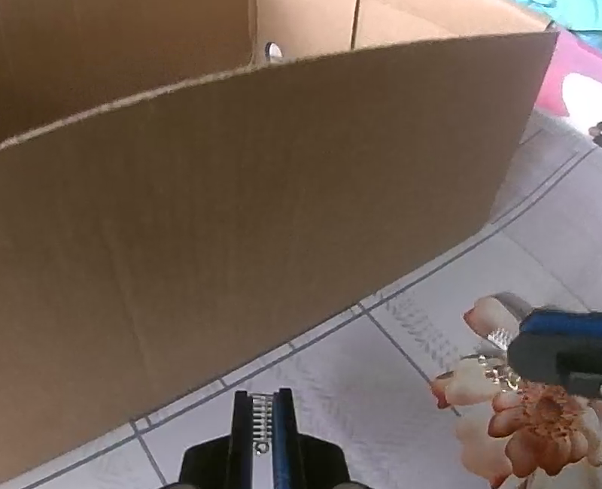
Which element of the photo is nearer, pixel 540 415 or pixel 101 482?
pixel 101 482

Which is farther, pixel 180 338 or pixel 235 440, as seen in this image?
pixel 180 338

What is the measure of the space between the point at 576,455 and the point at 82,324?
17.9 centimetres

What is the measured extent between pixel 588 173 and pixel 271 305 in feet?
0.776

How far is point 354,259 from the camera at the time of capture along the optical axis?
16.0 centimetres

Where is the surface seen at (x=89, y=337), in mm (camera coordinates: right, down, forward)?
(-51, 22, 101)

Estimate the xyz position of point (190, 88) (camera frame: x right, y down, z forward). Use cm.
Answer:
(-1.8, -2.7, 7.5)

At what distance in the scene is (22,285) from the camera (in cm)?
7.9

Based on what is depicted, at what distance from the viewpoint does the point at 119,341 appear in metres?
0.110

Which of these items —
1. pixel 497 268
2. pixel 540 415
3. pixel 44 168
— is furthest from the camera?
pixel 497 268

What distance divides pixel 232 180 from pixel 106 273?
3.3 centimetres

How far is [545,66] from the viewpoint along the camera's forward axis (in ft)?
0.514

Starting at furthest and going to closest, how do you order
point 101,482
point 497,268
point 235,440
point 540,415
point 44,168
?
point 497,268, point 540,415, point 101,482, point 235,440, point 44,168

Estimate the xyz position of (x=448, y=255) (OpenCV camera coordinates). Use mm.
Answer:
(71, 4, 215)

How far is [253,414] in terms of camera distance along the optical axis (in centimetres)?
10.6

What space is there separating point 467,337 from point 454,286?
2.8 cm

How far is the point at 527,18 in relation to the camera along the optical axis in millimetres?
156

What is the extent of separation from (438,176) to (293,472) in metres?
0.113

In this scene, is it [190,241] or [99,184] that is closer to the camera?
[99,184]

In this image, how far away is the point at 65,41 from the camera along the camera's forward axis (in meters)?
0.238

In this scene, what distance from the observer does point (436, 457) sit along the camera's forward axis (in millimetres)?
144

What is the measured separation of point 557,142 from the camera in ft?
0.902

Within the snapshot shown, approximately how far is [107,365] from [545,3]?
702 millimetres
